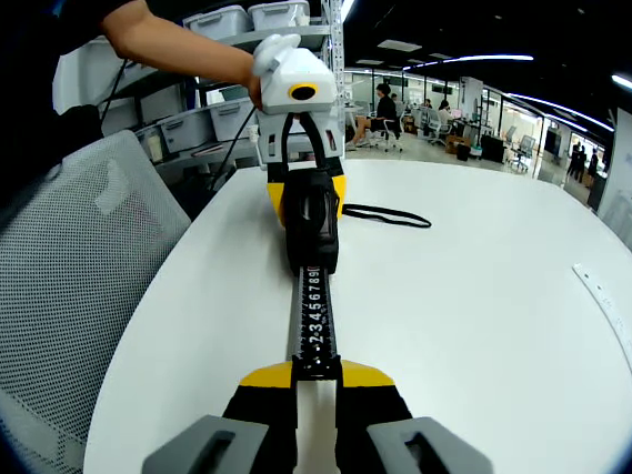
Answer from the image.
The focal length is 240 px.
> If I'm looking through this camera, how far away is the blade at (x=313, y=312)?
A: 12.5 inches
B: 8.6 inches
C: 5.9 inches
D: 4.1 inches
C: 5.9 inches
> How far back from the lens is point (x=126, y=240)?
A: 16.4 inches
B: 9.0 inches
B: 9.0 inches
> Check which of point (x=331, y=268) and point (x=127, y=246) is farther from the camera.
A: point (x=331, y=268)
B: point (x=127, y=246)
B: point (x=127, y=246)
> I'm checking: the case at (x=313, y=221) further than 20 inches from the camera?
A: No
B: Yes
A: No
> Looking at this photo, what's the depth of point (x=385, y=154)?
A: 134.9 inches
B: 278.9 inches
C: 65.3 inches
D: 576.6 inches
A: 134.9 inches
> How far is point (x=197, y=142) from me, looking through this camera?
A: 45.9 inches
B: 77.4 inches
A: 45.9 inches
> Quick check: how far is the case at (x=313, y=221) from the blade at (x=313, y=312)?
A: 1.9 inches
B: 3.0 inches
B: 3.0 inches
